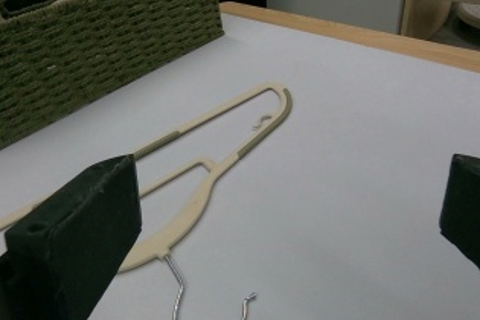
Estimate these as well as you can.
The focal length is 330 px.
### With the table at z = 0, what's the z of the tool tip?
The tips are 0.132 m up.

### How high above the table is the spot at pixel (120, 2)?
It's 0.099 m up.

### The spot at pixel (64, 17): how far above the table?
It's 0.104 m up.

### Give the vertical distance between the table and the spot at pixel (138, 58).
It's 0.027 m up.

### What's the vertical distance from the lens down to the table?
The camera is at 0.211 m.

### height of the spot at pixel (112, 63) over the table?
Its height is 0.035 m.

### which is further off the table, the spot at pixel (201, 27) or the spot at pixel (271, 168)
It's the spot at pixel (201, 27).

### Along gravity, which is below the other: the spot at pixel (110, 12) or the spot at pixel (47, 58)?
The spot at pixel (47, 58) is lower.

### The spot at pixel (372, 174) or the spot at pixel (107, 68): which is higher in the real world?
The spot at pixel (107, 68) is higher.

